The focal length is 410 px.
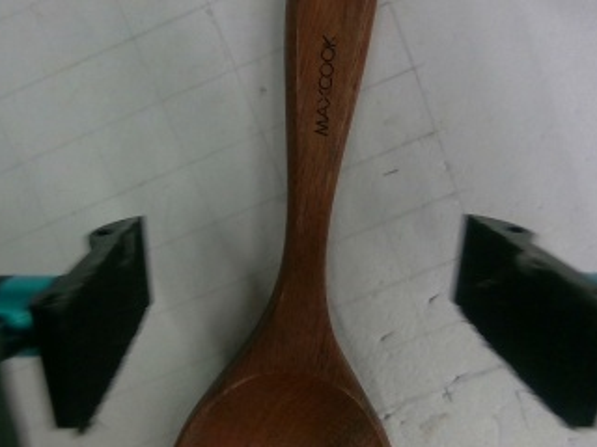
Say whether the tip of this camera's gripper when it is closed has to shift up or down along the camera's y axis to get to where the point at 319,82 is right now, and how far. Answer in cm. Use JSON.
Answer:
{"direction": "up", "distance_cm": 4.3}

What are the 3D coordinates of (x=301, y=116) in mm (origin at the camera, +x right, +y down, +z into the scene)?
(1, -28, 107)

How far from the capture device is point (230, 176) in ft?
0.397

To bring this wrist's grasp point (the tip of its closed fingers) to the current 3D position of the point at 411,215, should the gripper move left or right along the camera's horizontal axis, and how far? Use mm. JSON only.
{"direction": "right", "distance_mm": 36}

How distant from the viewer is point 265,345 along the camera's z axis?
0.374 ft

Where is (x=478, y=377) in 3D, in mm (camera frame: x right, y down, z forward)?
(59, 51, 139)

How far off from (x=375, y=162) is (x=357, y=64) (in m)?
0.030

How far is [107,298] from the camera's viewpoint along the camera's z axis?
0.247 ft

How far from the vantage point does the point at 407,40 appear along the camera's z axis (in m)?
0.120

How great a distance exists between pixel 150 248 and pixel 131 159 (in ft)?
0.091

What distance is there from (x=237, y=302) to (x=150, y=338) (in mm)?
31

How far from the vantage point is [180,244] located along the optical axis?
123mm

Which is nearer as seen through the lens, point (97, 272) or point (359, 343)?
point (97, 272)

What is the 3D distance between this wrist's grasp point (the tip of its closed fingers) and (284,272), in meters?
0.008

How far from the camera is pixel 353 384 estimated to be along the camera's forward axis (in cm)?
12.0

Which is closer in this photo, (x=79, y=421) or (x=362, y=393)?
(x=79, y=421)

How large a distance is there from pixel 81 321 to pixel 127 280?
2.0 centimetres

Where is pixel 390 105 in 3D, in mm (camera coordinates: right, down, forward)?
(27, -35, 122)

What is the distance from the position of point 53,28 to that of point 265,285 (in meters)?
0.098

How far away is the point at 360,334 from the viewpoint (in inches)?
5.22

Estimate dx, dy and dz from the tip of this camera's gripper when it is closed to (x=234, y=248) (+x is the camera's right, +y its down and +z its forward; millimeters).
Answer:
(-18, 2, 12)

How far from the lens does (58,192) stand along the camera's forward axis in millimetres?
117

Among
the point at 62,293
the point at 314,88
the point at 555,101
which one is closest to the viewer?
the point at 62,293

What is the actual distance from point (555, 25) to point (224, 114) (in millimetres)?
99

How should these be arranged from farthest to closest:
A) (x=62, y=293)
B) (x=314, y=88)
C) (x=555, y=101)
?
(x=555, y=101) → (x=314, y=88) → (x=62, y=293)

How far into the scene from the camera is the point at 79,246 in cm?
12.0

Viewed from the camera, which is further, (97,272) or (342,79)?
(342,79)
